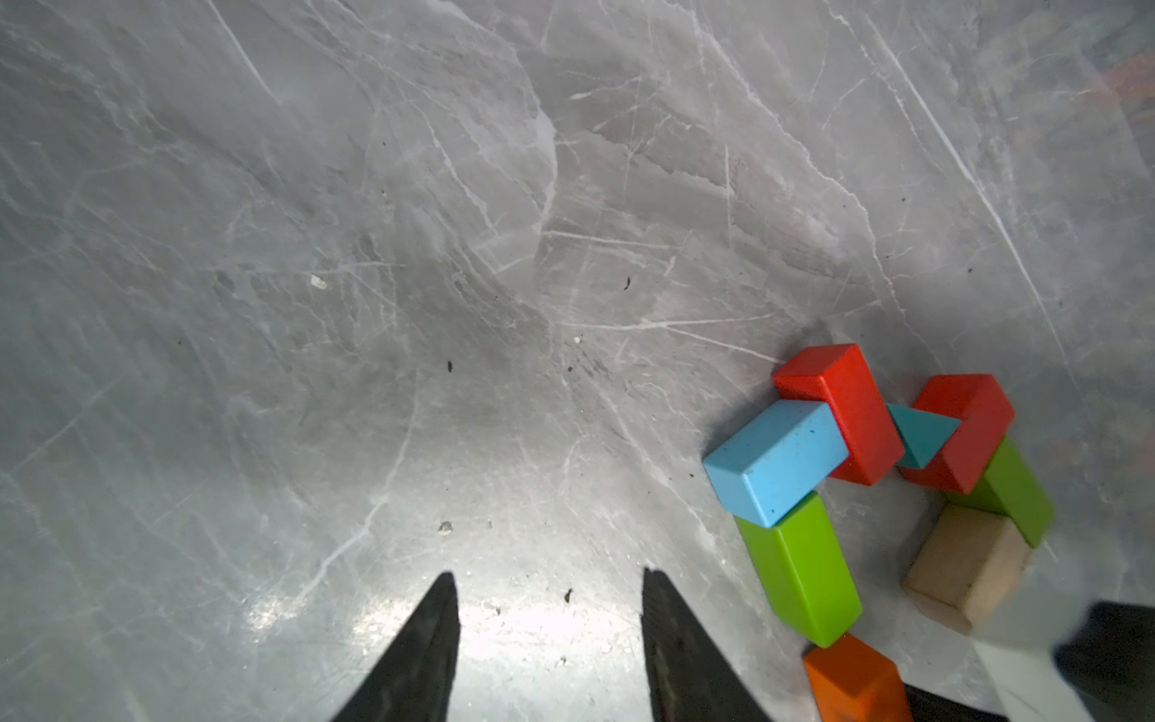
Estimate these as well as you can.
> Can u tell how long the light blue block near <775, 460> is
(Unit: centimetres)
6.4 cm
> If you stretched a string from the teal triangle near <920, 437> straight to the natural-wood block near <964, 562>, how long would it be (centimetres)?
8.2 cm
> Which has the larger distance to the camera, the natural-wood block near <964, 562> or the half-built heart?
The natural-wood block
